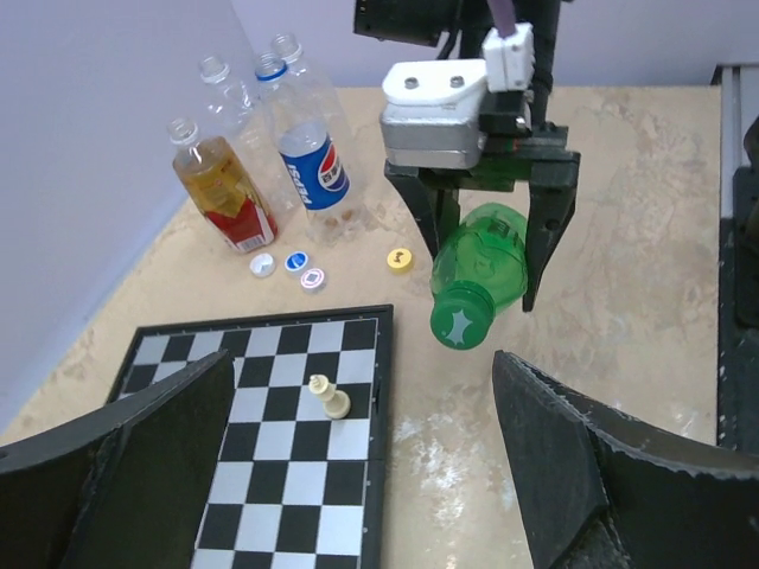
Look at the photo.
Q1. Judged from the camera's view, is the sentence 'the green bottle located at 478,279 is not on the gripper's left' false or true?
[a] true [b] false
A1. [a] true

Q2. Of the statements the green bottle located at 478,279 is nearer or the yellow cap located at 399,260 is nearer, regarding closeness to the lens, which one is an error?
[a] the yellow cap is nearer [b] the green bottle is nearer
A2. [a] the yellow cap is nearer

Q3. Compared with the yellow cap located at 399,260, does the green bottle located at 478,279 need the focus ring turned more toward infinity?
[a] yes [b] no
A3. [b] no

